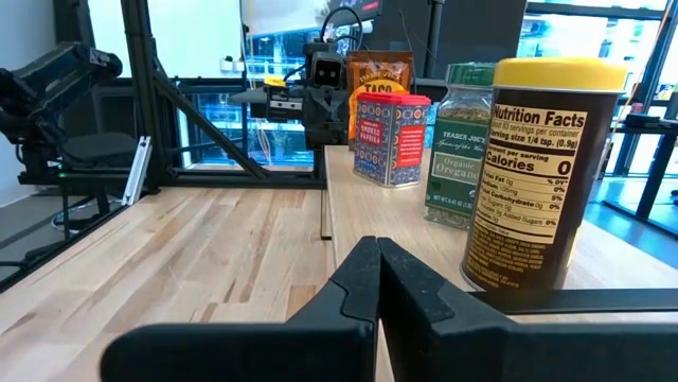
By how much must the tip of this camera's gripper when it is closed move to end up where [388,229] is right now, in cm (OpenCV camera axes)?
(1.9, 0.6, 12.1)

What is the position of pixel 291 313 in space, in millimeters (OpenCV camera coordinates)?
(-57, 129, 368)

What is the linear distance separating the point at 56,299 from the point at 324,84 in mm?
442

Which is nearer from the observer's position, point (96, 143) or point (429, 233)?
point (429, 233)

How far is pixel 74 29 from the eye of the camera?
2296 mm

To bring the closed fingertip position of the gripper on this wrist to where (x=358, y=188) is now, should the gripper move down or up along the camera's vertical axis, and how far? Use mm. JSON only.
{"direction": "up", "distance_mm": 23}

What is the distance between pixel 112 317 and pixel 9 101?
58.7cm

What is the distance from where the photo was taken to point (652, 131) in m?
2.323

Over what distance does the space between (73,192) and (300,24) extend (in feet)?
10.499

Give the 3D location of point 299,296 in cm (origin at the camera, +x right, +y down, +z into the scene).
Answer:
(-5.3, 12.0, 39.7)

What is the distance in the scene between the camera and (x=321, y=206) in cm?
66.3

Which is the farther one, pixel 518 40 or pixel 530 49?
pixel 530 49

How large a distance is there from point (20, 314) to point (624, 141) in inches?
191.58

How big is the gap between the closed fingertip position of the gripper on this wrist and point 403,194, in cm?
19.7

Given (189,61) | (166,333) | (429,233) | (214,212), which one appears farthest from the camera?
(189,61)

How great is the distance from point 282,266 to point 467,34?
3.407m

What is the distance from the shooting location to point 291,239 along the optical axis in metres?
0.530

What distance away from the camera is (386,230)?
0.228m

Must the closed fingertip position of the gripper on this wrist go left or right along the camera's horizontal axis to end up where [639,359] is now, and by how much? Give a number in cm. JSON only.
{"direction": "right", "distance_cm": 2.0}

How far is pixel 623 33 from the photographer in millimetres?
4015

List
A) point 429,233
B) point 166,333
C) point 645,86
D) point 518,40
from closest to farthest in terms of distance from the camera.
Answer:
point 166,333 < point 429,233 < point 518,40 < point 645,86

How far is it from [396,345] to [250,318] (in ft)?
1.030

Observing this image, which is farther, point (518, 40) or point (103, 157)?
point (518, 40)

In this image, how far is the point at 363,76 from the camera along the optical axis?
15.86 inches

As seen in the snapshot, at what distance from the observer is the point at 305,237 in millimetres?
540

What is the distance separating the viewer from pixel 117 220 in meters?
0.566

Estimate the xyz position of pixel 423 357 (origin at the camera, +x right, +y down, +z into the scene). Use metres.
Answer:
(0.014, 0.030, 0.062)
